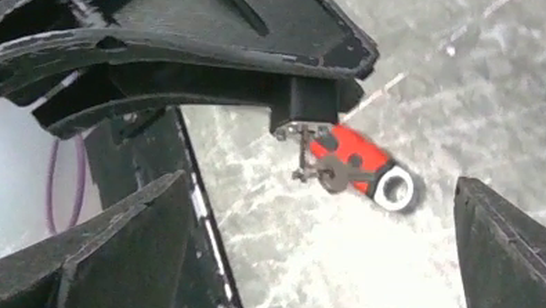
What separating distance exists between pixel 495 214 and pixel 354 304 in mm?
352

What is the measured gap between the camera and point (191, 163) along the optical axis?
59.5cm

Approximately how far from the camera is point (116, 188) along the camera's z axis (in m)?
0.644

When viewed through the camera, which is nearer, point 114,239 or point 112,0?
point 114,239

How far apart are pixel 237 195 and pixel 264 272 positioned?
0.256 ft

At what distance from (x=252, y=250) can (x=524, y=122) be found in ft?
0.809

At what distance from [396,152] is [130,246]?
0.368 m

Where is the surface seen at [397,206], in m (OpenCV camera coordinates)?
(0.092, 0.038, 0.435)

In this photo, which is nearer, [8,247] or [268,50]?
[268,50]

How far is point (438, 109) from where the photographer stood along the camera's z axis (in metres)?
0.447

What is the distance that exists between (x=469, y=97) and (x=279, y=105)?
27.4 centimetres

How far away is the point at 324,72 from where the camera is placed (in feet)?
0.619

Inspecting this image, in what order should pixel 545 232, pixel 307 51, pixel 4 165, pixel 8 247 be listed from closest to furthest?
pixel 545 232
pixel 307 51
pixel 8 247
pixel 4 165

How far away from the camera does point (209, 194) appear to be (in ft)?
1.865

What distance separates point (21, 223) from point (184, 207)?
645mm

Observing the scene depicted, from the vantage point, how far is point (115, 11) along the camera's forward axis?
0.194 m

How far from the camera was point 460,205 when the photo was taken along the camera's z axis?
5.26 inches

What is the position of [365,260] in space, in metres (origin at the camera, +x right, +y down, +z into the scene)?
(0.070, 0.079, 0.451)

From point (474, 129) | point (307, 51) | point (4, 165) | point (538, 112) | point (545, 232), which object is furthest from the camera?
point (4, 165)

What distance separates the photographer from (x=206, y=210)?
1.851 feet

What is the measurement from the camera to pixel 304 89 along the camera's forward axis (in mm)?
197

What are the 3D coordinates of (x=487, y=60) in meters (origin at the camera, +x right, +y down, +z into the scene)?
(0.161, -0.070, 0.433)

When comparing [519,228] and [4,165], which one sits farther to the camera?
[4,165]
